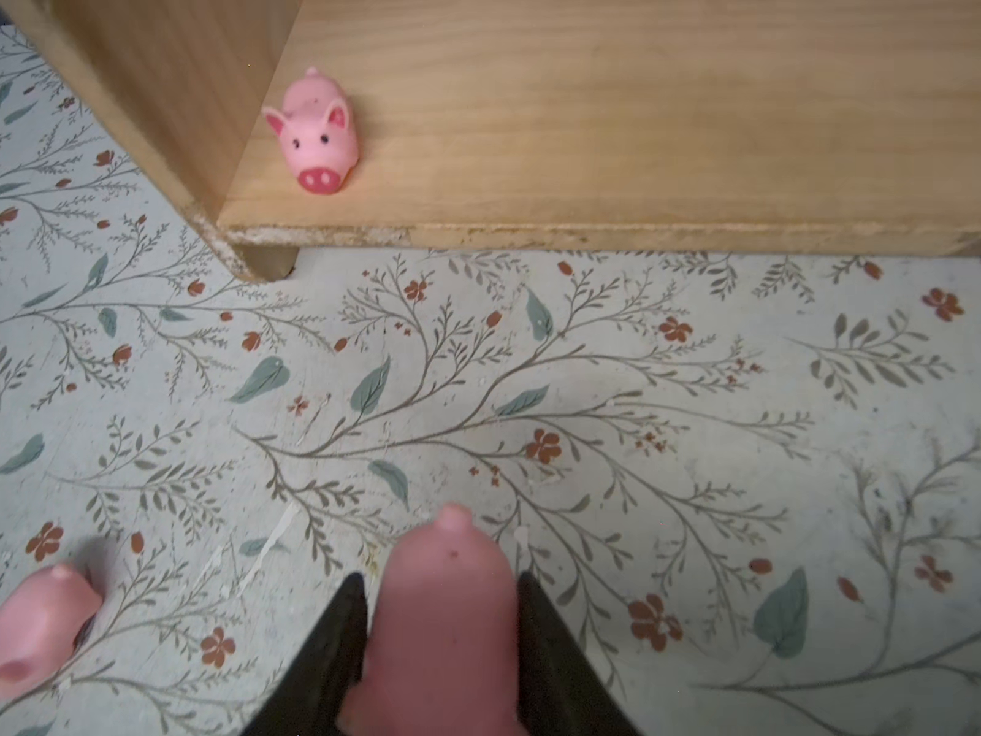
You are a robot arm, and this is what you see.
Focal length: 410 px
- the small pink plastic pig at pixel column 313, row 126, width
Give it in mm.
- Roughly 31 mm.
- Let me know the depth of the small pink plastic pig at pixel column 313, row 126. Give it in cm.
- Depth: 16.1 cm.
